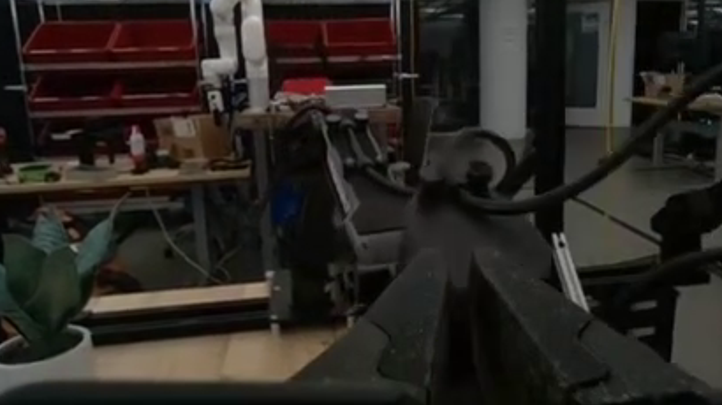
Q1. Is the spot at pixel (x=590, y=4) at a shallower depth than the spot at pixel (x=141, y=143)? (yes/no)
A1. no

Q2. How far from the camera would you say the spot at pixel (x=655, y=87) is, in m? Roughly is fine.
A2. 4.8 m.

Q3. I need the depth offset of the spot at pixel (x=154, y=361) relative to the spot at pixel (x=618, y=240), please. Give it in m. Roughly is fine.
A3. Looks like -2.7 m.

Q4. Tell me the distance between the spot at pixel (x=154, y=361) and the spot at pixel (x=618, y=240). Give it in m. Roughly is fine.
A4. Estimated: 3.3 m.

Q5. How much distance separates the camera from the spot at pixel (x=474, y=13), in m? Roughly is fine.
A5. About 5.2 m.

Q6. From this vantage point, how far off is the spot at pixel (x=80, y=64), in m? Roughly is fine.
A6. Maybe 3.6 m.

